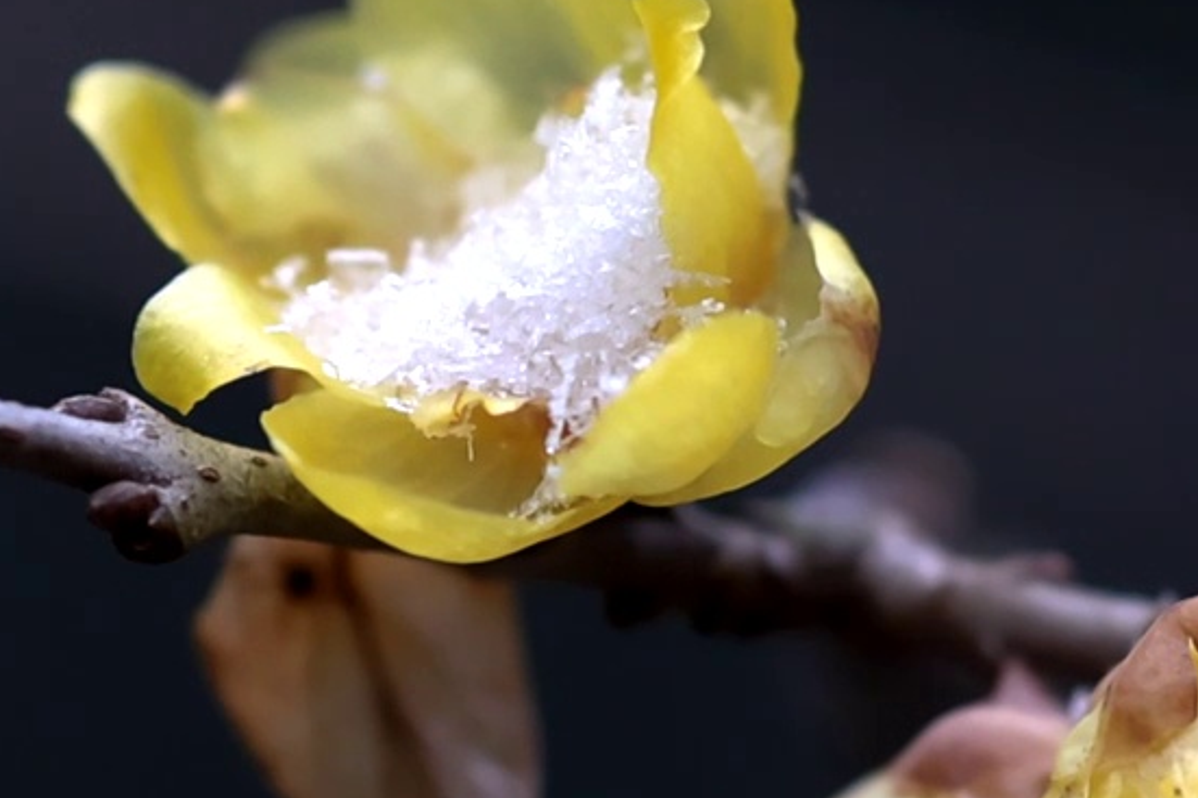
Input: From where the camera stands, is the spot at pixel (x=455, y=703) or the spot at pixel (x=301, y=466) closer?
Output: spot at pixel (x=301, y=466)
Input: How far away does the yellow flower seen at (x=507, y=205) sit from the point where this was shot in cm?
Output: 11.3
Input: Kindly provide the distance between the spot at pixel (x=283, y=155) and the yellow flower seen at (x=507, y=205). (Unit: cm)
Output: 0.9
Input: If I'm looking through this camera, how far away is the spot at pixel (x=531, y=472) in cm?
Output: 10.3
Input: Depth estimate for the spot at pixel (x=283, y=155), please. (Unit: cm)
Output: 11.7
